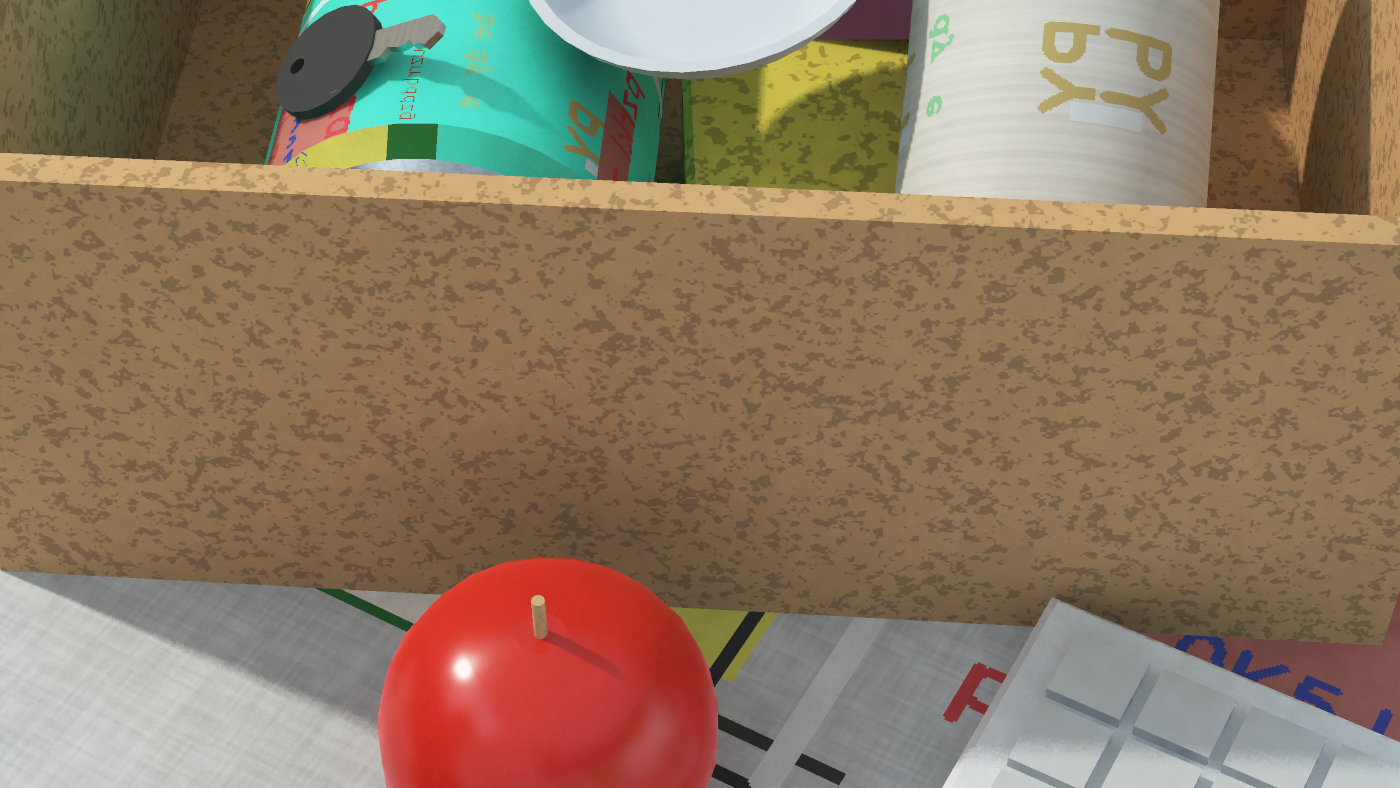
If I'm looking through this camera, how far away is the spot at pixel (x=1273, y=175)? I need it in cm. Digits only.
64.5
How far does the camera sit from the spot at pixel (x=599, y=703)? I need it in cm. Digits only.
47.5
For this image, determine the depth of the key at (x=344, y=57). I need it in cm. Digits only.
54.6
